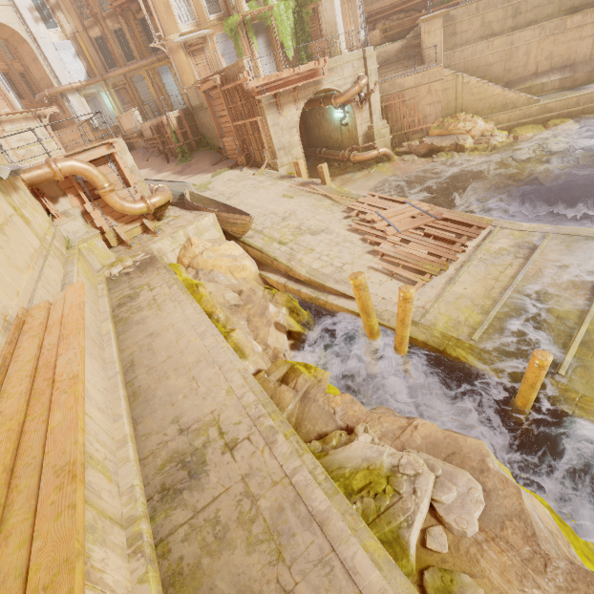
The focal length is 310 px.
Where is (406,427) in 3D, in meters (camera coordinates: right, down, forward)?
(1.80, 2.14, 5.05)

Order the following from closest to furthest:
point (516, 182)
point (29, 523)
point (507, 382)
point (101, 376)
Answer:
point (29, 523), point (101, 376), point (507, 382), point (516, 182)

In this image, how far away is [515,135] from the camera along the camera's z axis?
18613 millimetres

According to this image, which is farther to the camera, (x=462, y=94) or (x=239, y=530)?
(x=462, y=94)

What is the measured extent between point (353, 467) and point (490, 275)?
753 centimetres

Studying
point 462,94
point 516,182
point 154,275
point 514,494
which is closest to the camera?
point 514,494

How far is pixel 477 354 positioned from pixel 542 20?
23.5 metres

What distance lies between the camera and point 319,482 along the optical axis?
348cm

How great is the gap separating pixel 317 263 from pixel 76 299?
8.06 meters

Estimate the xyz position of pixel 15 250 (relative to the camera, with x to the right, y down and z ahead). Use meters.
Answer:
(-4.72, -0.78, 5.12)

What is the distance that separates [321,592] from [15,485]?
2.31 m

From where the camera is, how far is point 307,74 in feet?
54.6

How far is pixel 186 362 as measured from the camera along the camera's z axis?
16.9 ft

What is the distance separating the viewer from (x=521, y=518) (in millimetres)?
3658

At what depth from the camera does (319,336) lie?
969cm

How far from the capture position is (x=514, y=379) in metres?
6.41

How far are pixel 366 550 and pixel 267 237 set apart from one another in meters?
11.1

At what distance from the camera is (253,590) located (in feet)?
8.38

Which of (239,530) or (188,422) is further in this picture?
(188,422)

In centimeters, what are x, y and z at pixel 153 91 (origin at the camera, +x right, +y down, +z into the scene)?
(-1464, -2095, 3088)

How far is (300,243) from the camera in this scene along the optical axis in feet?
39.8

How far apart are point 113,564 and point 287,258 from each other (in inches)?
379

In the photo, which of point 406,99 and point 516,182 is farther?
point 406,99
